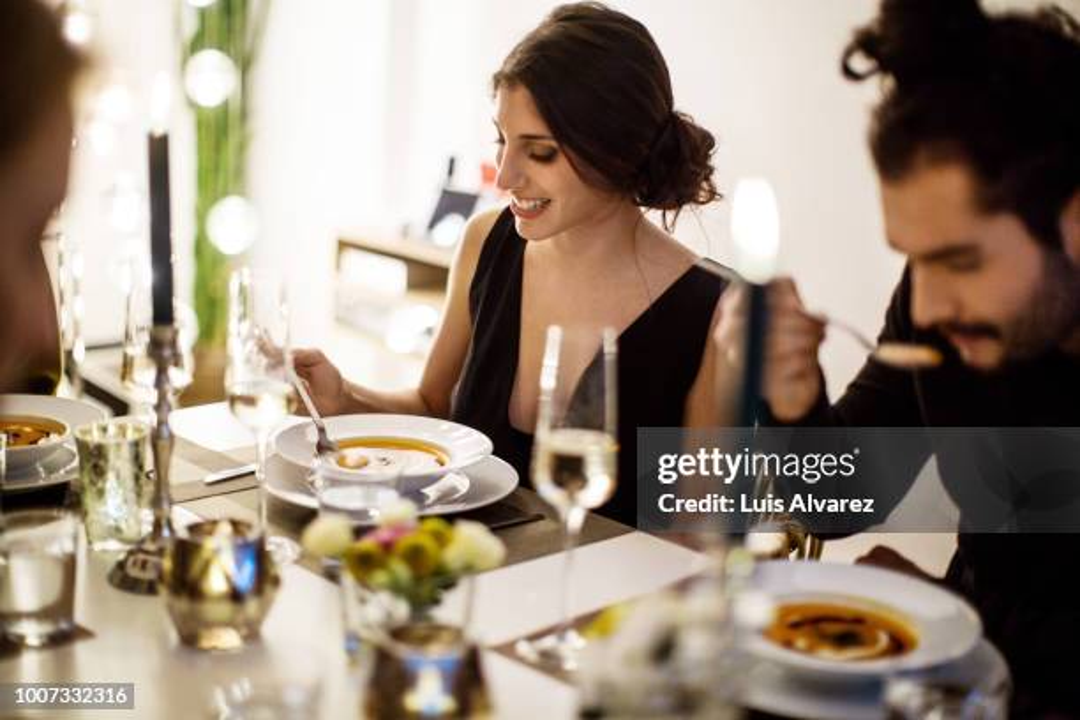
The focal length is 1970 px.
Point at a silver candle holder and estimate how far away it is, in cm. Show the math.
Pixel: (163, 442)
Opposite edges: (142, 593), (170, 325)
Size in the image = sqrt((170 - 142)**2 + (593 - 325)**2) = 269 px
True size ~ 21.2 cm
Distance from the camera = focal length * true size / size in the image = 1970 * 21.2 / 269 = 155.3 cm
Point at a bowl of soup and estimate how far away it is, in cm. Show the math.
Pixel: (858, 620)
Opposite edges: (772, 613), (982, 630)
Size in the image = sqrt((982 - 772)**2 + (630 - 613)**2) = 211 px
True size ~ 15.6 cm
Distance from the camera = focal length * true size / size in the image = 1970 * 15.6 / 211 = 145.6 cm
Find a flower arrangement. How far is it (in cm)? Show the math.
Pixel: (406, 553)
Opposite edges: (304, 546), (502, 560)
Size in the image = sqrt((502 - 304)**2 + (560 - 546)**2) = 198 px
True size ~ 13.5 cm
Distance from the camera = focal length * true size / size in the image = 1970 * 13.5 / 198 = 134.3 cm
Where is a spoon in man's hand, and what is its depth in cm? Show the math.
Pixel: (890, 348)
Opposite edges: (807, 315), (939, 364)
Size in the image = sqrt((939 - 807)**2 + (364 - 315)**2) = 141 px
True size ~ 13.1 cm
Distance from the camera = focal length * true size / size in the image = 1970 * 13.1 / 141 = 183.0 cm
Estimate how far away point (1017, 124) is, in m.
1.574
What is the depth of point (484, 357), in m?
2.244
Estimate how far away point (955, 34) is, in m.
1.593
